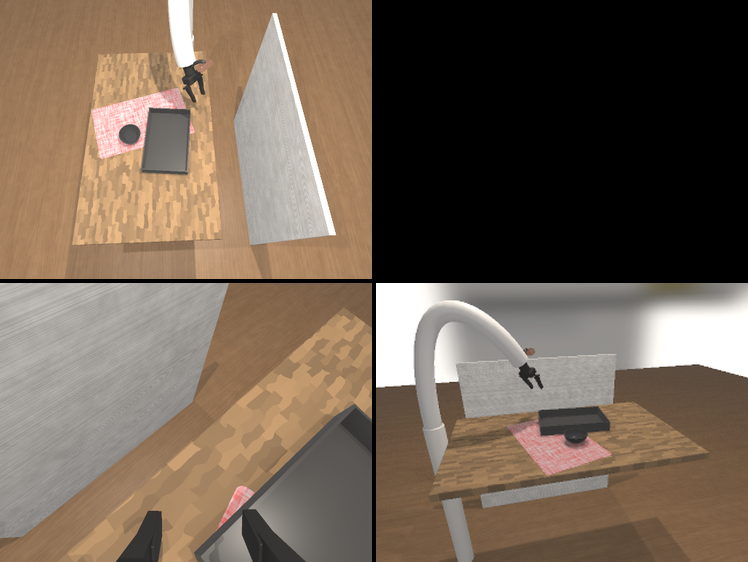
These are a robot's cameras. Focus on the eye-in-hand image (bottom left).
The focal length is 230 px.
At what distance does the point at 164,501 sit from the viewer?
28.4 centimetres

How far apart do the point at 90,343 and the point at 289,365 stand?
386mm

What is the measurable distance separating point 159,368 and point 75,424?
30.2 centimetres

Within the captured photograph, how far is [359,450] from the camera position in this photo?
0.346 meters

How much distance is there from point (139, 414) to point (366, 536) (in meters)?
0.764

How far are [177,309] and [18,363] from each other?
1.236 ft

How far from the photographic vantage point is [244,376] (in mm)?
1450

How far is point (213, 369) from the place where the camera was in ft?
4.724

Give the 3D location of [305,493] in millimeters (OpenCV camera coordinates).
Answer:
(161, 96, 307)

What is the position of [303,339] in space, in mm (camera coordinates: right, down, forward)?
(850, -602, 1663)

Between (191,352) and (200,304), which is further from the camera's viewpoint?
(191,352)

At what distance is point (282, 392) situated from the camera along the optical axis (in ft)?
1.241

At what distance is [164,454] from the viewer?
117.3cm

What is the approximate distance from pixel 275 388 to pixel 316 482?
15.7 cm

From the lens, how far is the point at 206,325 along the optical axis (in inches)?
30.70

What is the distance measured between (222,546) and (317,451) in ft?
0.639

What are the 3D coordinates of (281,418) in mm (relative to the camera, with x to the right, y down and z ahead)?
(148, -6, 357)

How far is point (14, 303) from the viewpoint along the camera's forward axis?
13.03 inches

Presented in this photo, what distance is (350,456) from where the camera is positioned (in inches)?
13.39
